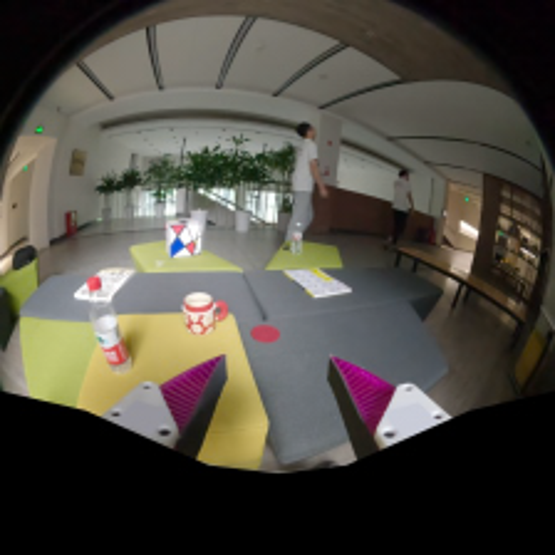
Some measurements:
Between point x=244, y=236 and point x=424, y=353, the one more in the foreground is point x=424, y=353.
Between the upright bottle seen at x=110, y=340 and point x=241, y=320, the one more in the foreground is the upright bottle seen at x=110, y=340.
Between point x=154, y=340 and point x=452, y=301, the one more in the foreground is point x=154, y=340.
